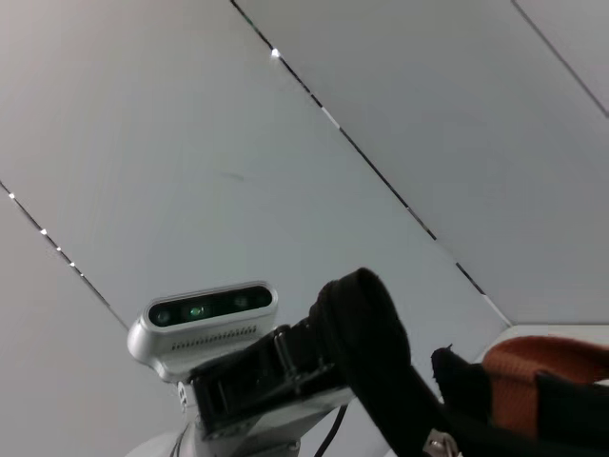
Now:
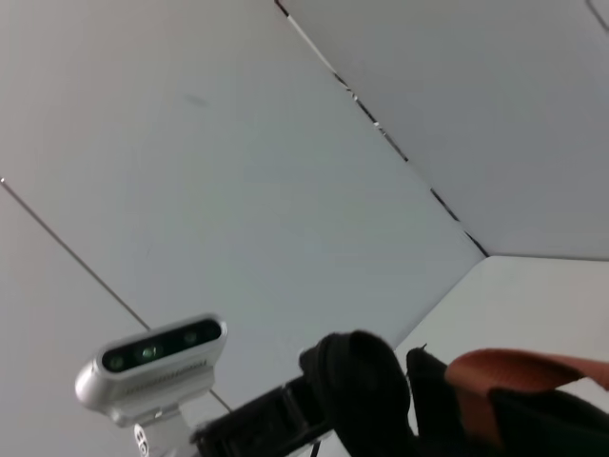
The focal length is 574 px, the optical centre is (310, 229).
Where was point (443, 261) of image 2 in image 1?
[468, 329]
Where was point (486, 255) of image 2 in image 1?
[510, 324]
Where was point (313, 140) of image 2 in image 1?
[341, 211]
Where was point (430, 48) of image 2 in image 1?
[447, 126]
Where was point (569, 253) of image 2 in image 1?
[589, 318]
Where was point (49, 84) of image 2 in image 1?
[106, 161]
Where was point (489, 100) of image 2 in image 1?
[503, 172]
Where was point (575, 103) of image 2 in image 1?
[579, 172]
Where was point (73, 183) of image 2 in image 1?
[122, 249]
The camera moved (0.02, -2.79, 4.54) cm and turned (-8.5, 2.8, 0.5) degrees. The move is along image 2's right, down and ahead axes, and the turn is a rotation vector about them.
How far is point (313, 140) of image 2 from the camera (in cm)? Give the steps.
In image 1: (341, 211)
Lens distortion: small
Corrected for the turn = (341, 211) rotated by (8.5, -2.8, -0.5) degrees = (313, 125)
Parallax in y = 125 - 140 = -15 px
Pixels from centre = 125 - 229 = -104 px
Depth = (focal length × move down - pixels from centre × move ahead) / parallax = (574 × (-2.79) - (-104) × 4.54) / (-15) = (-1601.46 - (-472.16)) / (-15) = -1129.3 / (-15) = 75.3 cm
